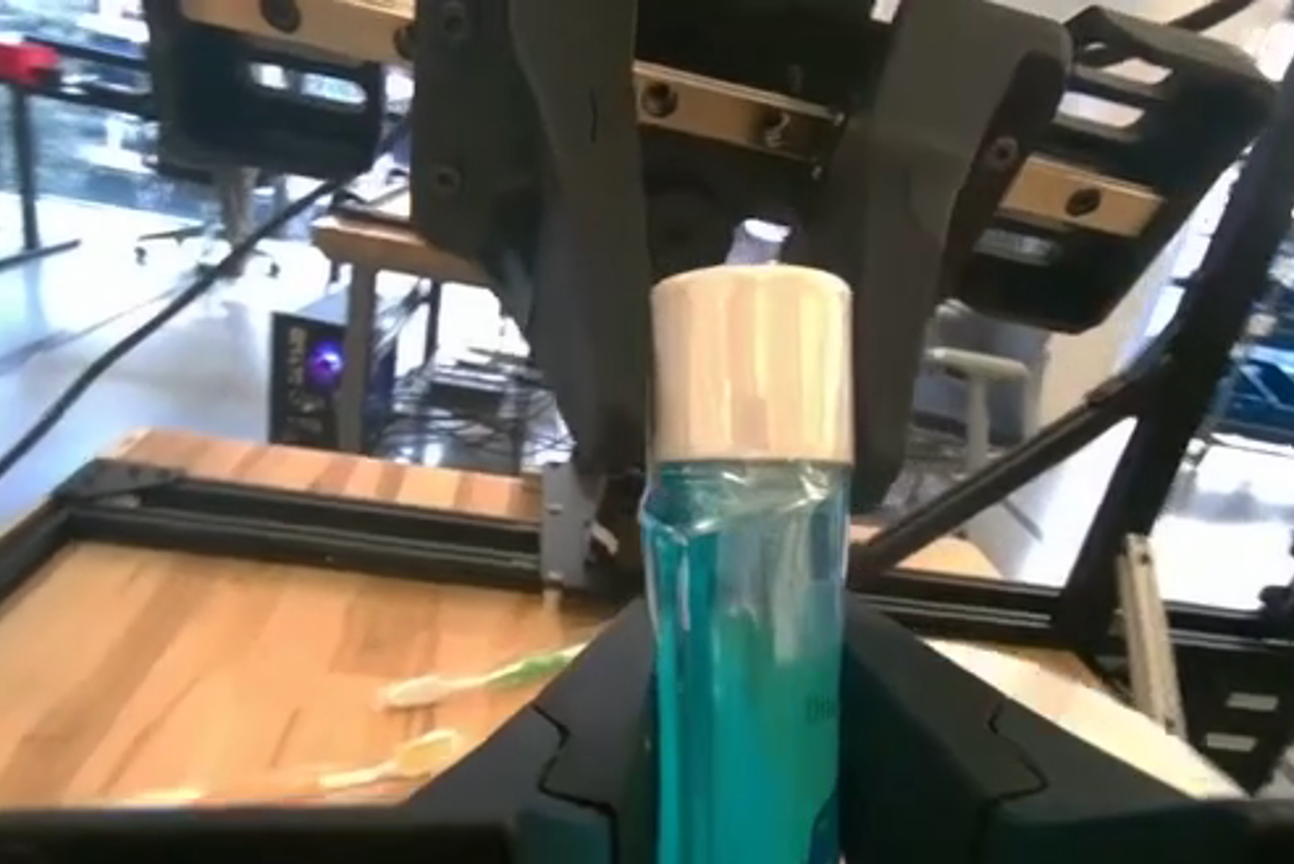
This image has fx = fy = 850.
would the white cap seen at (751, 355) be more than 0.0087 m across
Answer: yes
